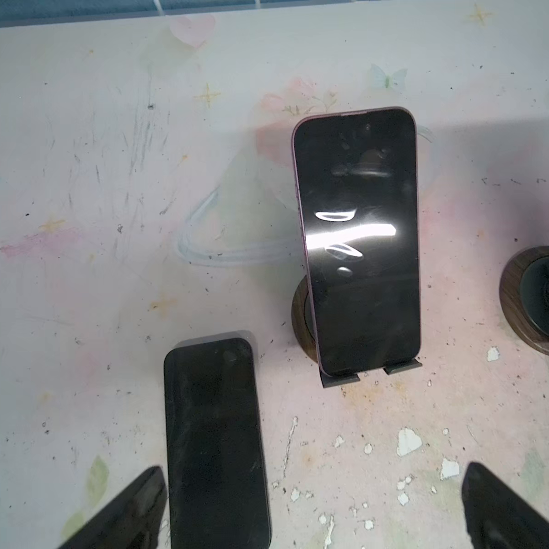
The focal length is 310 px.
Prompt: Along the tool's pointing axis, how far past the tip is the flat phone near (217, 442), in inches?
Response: 4.2 inches

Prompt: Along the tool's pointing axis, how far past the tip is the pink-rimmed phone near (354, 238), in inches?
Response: 4.6 inches

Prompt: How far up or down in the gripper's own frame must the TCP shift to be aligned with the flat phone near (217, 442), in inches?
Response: 4.3 inches down

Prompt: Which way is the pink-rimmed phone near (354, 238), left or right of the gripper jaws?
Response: right

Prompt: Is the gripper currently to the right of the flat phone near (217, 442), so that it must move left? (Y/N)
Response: Y

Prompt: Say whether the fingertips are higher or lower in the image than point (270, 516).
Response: higher

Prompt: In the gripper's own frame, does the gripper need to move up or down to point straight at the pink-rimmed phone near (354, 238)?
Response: up

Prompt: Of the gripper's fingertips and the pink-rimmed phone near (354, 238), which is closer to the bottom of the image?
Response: the gripper's fingertips

